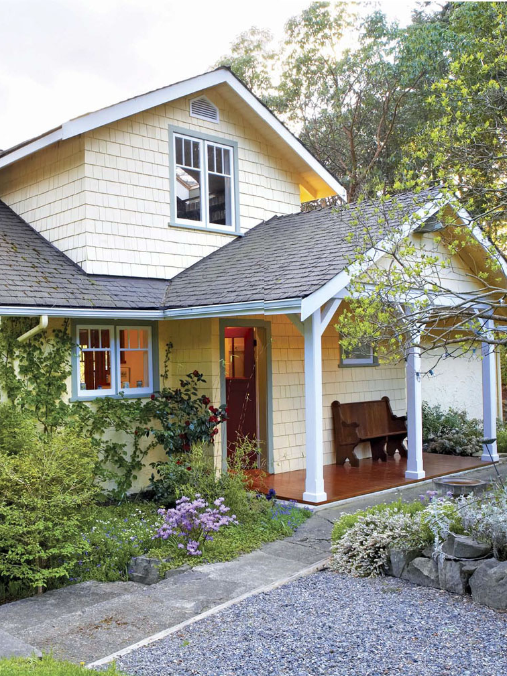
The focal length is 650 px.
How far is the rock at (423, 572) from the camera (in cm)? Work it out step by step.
Edges: (400, 576), (438, 576)
True span ≈ 32.0 cm
Apparent span = 438 − 400 = 38 px
Depth = focal length × true span ÷ apparent span = 650 × 32.0 ÷ 38 = 547.4 cm
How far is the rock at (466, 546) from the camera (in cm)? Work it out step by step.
Edges: (442, 543), (491, 552)
True span ≈ 40.8 cm
Apparent span = √((491 − 442)² + (552 − 543)²) = 50 px
Depth = focal length × true span ÷ apparent span = 650 × 40.8 ÷ 50 = 530.4 cm
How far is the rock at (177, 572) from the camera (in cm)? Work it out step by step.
Edges: (163, 576), (191, 566)
True span ≈ 28.7 cm
Apparent span = √((191 − 163)² + (576 − 566)²) = 30 px
Depth = focal length × true span ÷ apparent span = 650 × 28.7 ÷ 30 = 621.8 cm
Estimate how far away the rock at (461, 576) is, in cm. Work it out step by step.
Edges: (438, 563), (480, 563)
True span ≈ 34.5 cm
Apparent span = 480 − 438 = 42 px
Depth = focal length × true span ÷ apparent span = 650 × 34.5 ÷ 42 = 533.9 cm
